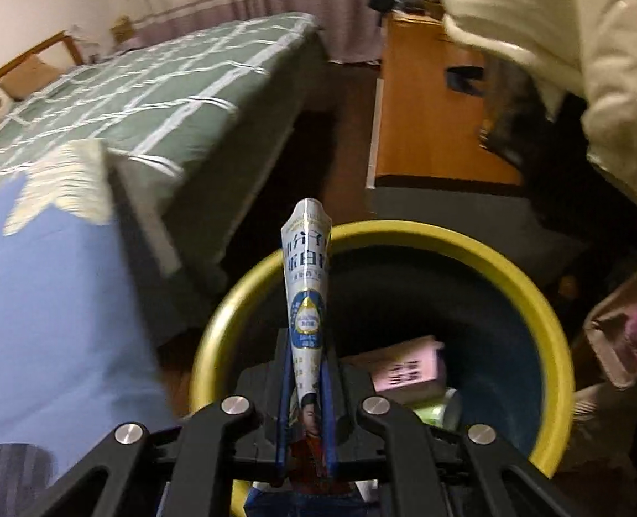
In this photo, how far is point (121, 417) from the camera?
0.14 m

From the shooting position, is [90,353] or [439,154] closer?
[90,353]

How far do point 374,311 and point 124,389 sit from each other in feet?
0.69

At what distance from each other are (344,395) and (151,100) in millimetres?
1151

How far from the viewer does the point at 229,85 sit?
0.89m

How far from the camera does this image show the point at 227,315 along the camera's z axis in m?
0.22

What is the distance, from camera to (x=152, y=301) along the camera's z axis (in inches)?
20.98

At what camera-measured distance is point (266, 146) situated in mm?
1148

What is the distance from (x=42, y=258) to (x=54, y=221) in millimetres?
44

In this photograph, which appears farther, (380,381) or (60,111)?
(60,111)

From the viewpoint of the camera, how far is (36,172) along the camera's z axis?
0.926 feet

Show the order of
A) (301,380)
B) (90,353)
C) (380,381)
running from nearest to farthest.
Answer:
(301,380) < (90,353) < (380,381)

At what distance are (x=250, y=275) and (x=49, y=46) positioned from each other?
315.4 cm

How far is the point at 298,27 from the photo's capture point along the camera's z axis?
143.0cm

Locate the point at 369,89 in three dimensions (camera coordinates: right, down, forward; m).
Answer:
(0.375, -1.216, 2.217)

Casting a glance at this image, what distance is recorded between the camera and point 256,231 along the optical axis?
1.38m

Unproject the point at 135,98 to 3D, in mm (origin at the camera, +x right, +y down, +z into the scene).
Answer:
(-654, -581, 1001)

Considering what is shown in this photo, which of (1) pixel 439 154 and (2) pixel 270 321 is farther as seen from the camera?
(1) pixel 439 154

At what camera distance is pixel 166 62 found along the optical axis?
1.32 meters

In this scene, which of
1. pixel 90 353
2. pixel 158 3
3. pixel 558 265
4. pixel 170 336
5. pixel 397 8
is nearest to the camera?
pixel 90 353

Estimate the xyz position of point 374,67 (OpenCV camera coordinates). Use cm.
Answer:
(47.1, -156.0, 244.9)

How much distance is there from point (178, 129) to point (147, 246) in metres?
0.38

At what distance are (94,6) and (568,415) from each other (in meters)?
3.83
